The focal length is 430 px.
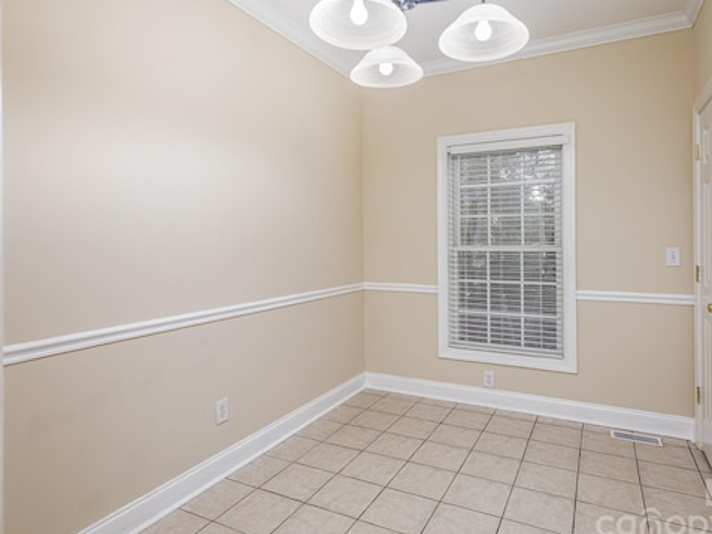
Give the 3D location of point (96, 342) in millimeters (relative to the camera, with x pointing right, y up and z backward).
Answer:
(-1076, -309, -1891)

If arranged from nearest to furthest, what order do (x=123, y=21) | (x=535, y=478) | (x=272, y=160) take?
(x=123, y=21)
(x=535, y=478)
(x=272, y=160)

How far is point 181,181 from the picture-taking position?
7.28 ft

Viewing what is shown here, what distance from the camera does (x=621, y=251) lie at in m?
2.89

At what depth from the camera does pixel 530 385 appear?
324cm

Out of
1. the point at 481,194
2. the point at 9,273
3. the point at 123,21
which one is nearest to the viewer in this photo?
the point at 9,273

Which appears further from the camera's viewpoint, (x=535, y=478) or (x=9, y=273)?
(x=535, y=478)

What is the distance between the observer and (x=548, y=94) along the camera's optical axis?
306 centimetres

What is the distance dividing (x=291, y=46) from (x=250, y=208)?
3.96 feet

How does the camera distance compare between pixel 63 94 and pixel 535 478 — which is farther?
pixel 535 478

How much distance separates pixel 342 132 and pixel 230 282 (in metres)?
1.67

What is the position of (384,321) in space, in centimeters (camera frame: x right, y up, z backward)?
(26, -47, -382)

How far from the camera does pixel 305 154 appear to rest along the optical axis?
3.09 m

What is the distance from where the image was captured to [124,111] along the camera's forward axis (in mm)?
1963

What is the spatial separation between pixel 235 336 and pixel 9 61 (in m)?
1.59

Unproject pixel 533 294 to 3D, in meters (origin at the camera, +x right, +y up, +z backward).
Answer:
(1.36, -0.21, -3.23)

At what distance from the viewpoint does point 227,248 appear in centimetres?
249

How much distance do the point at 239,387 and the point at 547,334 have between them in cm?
221

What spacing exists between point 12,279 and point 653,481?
3.11 metres

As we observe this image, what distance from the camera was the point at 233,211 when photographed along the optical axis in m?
2.52

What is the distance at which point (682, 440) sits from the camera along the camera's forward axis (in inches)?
107

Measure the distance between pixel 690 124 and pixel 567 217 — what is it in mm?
928

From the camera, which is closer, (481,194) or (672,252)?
(672,252)
